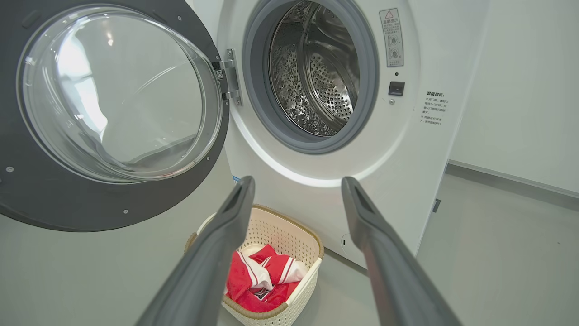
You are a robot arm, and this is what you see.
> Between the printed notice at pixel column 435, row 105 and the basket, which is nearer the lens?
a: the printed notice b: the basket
a
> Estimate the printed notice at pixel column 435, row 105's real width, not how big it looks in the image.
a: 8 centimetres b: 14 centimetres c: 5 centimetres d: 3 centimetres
d
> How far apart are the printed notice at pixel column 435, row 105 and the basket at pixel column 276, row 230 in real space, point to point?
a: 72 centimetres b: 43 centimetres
b
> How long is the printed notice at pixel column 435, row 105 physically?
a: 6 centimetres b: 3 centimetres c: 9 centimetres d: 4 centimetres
d
